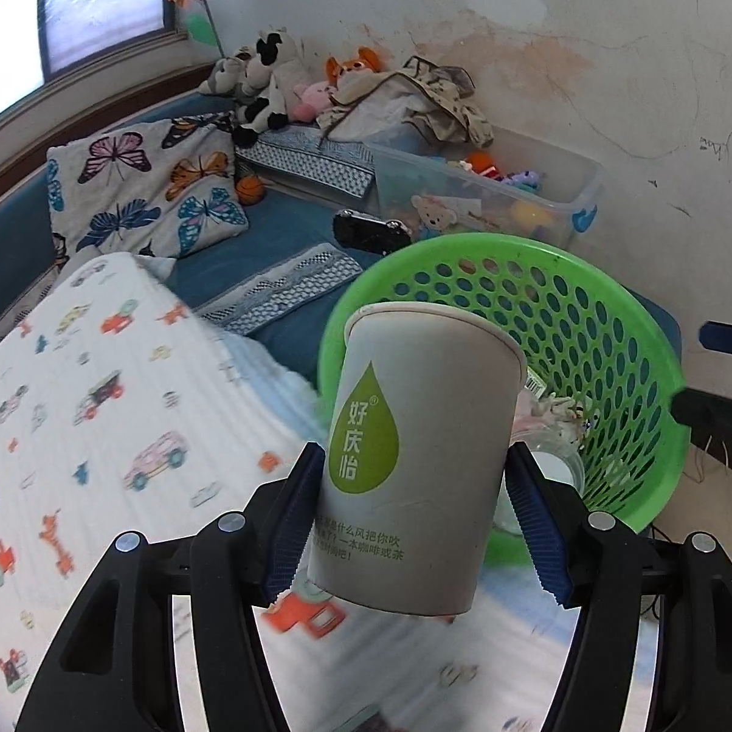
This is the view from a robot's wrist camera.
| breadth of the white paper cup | 48mm |
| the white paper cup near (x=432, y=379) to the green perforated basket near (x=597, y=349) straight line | 290mm |
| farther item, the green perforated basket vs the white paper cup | the green perforated basket |
